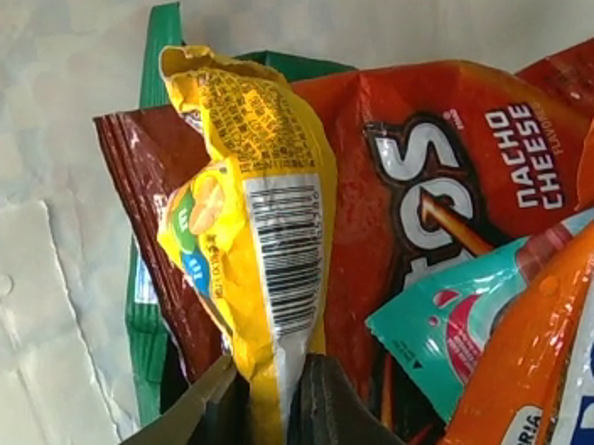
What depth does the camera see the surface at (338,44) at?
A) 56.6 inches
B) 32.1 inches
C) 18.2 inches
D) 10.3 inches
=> D
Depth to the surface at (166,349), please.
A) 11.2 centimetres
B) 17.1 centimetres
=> B
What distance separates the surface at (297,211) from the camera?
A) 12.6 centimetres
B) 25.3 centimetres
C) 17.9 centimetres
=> A
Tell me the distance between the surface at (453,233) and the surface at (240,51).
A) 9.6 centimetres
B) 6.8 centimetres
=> A
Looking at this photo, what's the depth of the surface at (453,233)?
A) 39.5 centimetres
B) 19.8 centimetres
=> B
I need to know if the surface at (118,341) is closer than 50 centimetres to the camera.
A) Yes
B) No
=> A
